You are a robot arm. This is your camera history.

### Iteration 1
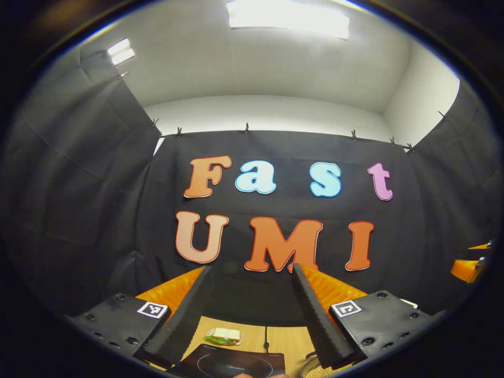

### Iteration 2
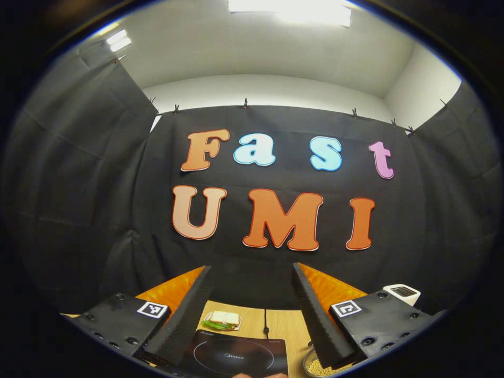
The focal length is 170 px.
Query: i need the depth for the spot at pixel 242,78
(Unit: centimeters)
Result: 183.2
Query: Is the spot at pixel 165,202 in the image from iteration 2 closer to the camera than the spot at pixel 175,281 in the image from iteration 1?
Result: nope
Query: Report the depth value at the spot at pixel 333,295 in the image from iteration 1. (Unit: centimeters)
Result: 7.7
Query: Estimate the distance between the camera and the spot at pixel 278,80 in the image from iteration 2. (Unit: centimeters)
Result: 176.0
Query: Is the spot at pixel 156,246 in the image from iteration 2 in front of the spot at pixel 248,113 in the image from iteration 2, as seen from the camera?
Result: yep
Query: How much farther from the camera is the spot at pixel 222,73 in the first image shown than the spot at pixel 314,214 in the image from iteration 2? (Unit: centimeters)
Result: 105.3
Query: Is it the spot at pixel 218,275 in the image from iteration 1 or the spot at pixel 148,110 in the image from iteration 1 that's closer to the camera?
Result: spot at pixel 218,275 in the image from iteration 1
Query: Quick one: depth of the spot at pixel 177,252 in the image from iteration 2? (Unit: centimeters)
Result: 71.6
